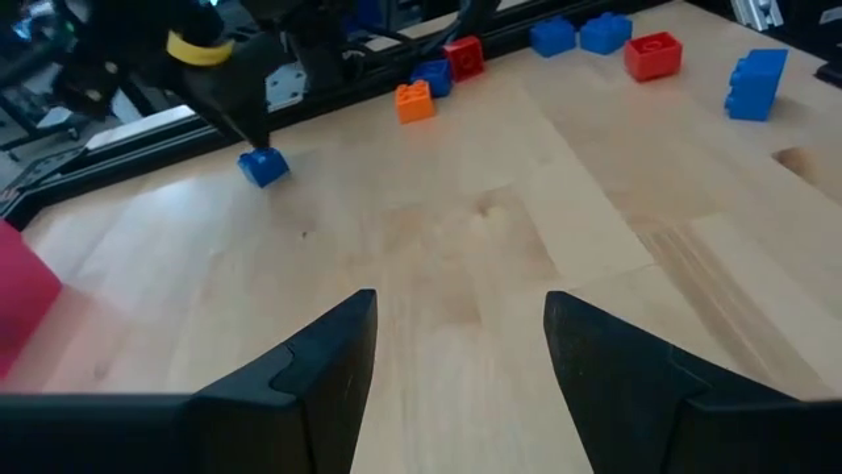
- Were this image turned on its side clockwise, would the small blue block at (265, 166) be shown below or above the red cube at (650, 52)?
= above
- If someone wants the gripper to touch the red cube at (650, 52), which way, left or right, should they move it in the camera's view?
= right
